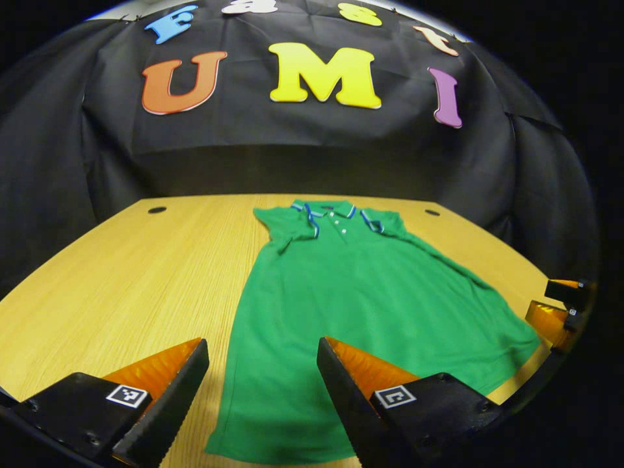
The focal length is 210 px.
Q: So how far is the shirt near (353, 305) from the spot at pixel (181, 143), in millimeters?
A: about 643 mm
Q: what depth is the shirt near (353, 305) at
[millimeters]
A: about 245 mm
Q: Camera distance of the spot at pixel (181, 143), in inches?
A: about 18.8 in
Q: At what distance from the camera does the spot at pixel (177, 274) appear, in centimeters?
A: about 25.8 cm
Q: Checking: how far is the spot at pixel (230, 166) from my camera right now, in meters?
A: about 0.551 m
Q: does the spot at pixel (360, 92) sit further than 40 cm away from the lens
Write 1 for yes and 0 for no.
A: 1
